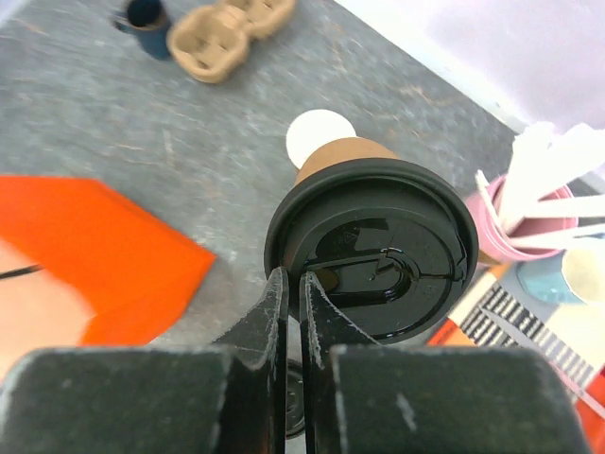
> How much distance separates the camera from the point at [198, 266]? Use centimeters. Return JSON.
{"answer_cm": 48.5}
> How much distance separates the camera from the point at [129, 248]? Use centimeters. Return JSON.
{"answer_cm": 38.4}
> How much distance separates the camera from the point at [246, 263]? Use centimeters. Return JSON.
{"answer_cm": 55.3}
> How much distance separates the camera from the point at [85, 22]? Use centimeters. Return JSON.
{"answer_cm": 63.0}
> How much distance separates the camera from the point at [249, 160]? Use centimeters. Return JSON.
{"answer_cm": 58.6}
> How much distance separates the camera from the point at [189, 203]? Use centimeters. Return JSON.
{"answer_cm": 56.9}
